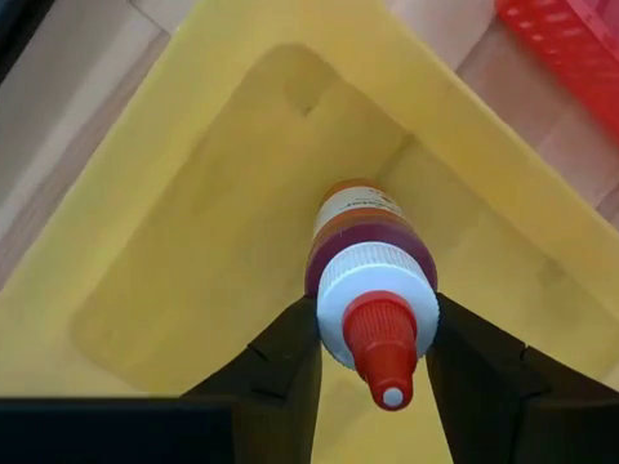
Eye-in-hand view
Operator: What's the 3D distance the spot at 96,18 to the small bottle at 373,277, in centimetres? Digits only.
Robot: 14.1
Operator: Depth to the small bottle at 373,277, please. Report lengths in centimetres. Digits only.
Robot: 8.9
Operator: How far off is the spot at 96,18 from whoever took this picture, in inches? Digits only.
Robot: 6.1
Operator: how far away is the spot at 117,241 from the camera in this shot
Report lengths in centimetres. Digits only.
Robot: 18.1
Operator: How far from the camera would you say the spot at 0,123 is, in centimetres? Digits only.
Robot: 16.6
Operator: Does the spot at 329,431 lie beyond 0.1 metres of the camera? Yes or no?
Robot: Yes.
